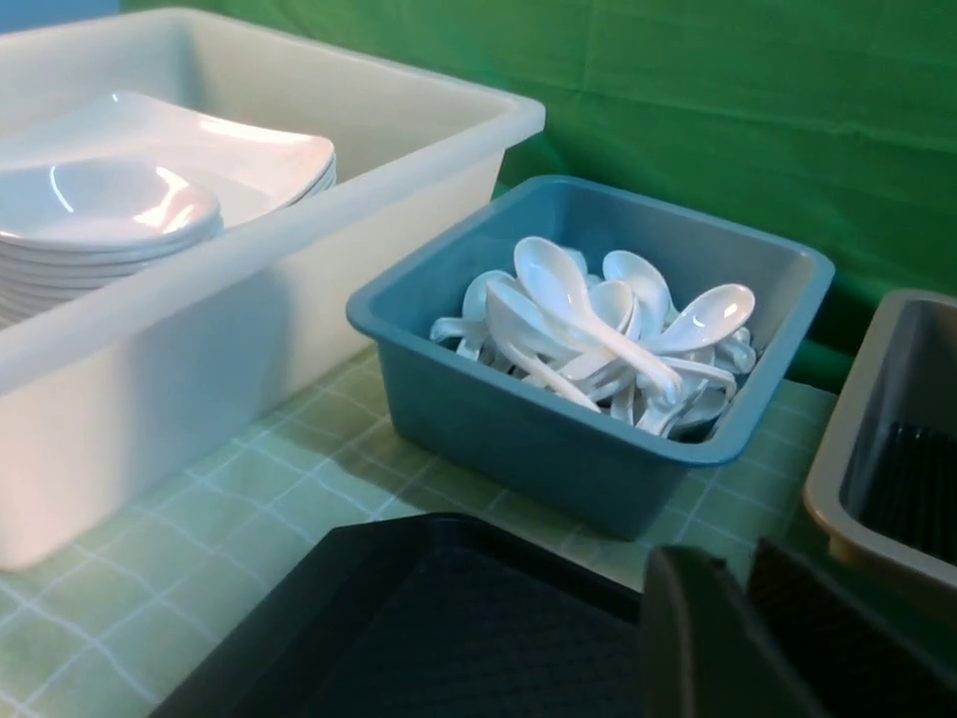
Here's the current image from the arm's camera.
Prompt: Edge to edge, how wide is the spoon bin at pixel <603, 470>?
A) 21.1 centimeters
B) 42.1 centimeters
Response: A)

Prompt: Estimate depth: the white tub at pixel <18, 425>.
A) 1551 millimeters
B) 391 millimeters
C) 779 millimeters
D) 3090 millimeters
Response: B)

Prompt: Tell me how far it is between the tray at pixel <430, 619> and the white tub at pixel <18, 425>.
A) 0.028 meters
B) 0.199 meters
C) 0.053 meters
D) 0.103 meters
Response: B)

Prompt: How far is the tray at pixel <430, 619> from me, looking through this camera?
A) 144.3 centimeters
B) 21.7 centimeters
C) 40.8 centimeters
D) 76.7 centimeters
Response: C)

